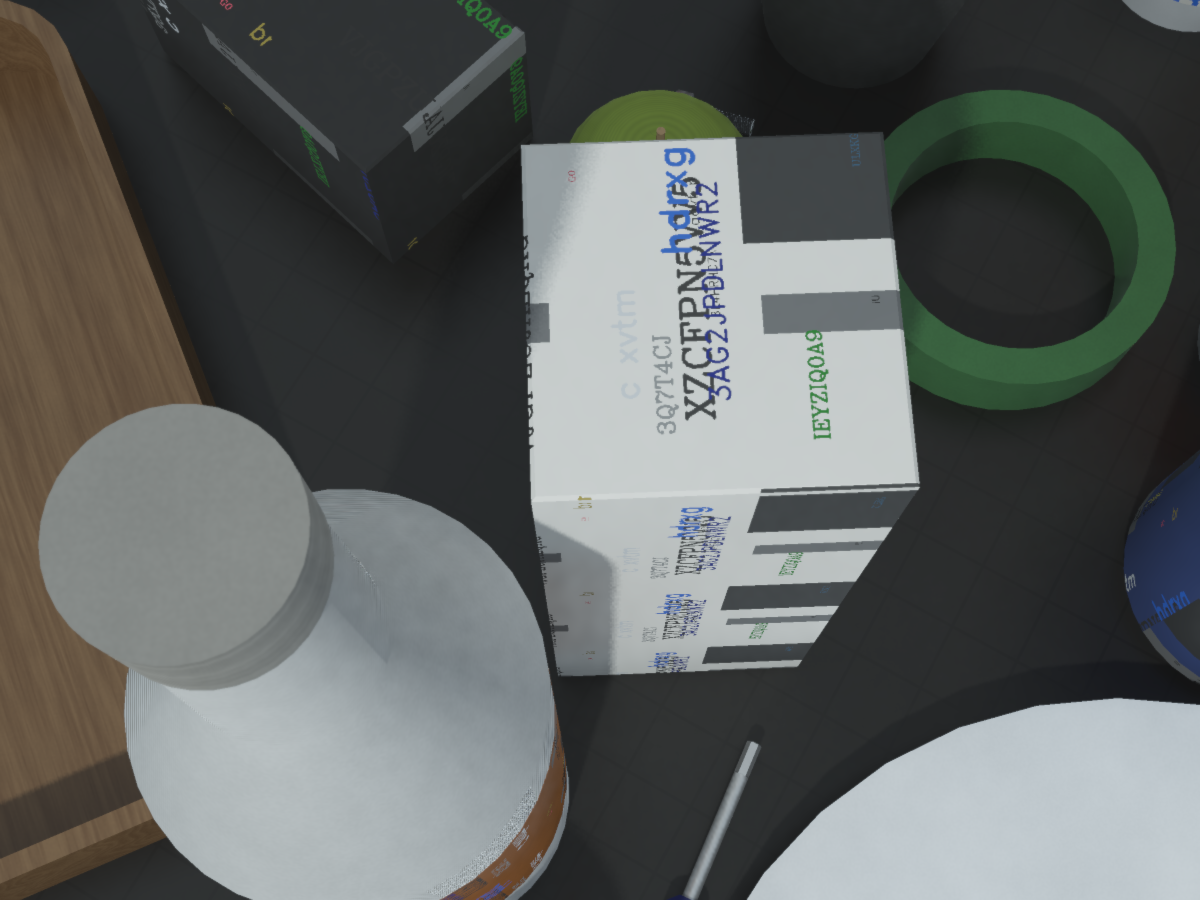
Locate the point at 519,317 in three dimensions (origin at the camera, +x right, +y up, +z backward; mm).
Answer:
(-25, 42, -510)

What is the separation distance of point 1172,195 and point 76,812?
1.275 feet

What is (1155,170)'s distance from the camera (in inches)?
20.67

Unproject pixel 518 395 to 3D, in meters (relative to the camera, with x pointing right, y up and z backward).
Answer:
(-0.025, 0.017, -0.502)

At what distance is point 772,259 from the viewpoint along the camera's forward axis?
30.5 centimetres

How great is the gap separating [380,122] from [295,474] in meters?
0.296

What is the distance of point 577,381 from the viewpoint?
298mm

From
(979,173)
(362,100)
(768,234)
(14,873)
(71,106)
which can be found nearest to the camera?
(768,234)

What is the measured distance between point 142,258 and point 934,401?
0.244 meters

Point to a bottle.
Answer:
[308,668]

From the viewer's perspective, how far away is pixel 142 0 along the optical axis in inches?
19.92

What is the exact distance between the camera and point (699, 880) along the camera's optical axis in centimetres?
45.0

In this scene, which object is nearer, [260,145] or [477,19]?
[477,19]

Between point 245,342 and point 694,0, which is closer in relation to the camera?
point 245,342

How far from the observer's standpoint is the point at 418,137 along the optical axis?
464 millimetres

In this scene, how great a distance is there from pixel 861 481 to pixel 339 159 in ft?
0.758

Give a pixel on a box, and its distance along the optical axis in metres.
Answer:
[710,393], 0.297 metres

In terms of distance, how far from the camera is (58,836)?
0.426 meters

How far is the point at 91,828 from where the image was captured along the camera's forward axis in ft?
1.401
